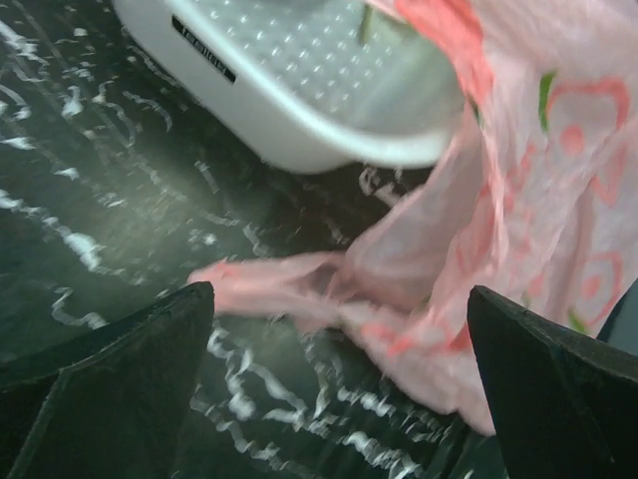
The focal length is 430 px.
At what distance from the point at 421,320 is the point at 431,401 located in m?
0.150

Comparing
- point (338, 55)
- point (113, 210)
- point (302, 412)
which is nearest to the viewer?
point (113, 210)

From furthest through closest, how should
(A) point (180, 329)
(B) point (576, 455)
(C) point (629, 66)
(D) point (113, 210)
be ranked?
(D) point (113, 210), (C) point (629, 66), (A) point (180, 329), (B) point (576, 455)

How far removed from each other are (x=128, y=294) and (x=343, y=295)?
0.506 ft

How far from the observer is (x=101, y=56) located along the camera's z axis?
1.054ft

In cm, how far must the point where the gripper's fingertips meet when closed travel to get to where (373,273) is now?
14.2

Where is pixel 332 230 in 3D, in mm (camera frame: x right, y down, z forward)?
(12, -8, 374)

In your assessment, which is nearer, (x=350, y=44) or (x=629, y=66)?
(x=629, y=66)

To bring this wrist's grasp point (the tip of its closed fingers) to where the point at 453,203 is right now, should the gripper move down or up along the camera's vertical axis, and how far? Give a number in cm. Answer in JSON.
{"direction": "up", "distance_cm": 4.0}

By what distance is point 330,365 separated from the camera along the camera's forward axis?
362 mm

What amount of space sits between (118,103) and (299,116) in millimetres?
177

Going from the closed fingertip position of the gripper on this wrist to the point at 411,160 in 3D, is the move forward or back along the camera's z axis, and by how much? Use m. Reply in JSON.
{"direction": "forward", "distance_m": 0.085}

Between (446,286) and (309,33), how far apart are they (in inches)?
10.52

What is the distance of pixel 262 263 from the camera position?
348mm

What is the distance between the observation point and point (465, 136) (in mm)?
229

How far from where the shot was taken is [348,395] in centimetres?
36.6

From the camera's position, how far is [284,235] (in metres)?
0.359

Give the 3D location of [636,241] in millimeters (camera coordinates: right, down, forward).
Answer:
(264, 2, 339)

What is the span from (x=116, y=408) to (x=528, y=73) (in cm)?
26.9

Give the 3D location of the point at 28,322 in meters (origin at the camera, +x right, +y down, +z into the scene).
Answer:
(-0.189, 0.055, 0.290)

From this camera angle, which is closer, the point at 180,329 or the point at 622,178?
the point at 180,329

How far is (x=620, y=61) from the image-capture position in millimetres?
254

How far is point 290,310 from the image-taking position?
1.146ft

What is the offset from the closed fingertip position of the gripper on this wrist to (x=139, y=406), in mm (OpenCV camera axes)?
(-48, 19, -49)

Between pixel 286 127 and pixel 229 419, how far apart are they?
0.725ft

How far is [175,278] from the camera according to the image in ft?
1.068
